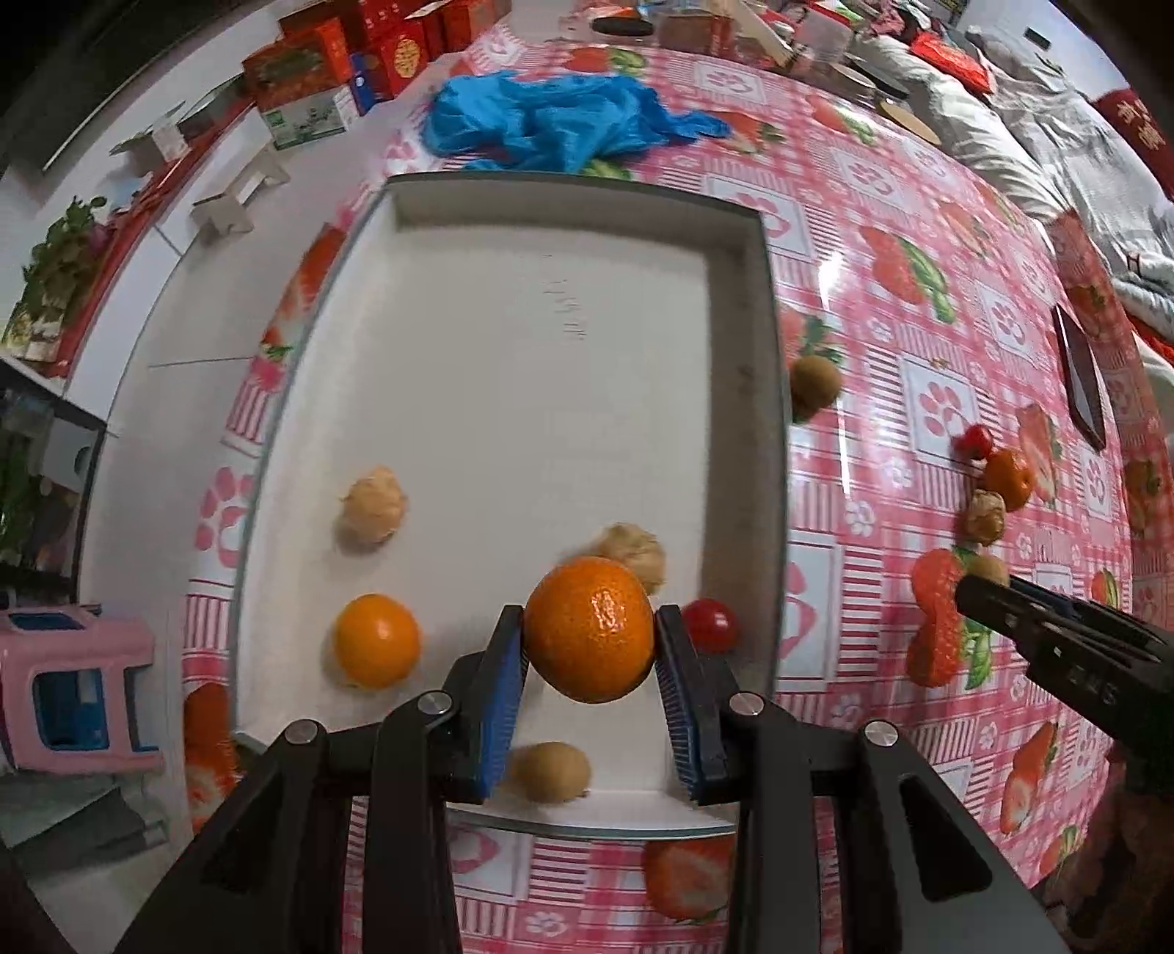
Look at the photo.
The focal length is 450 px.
| the white tray @ (556, 356) depth from viewpoint | 20.3 centimeters |
| width (the tangerine @ (588, 614)) | 3.2 centimeters |
| greater camera distance (the red cherry tomato @ (711, 624), the tangerine @ (588, 614)) | The red cherry tomato |
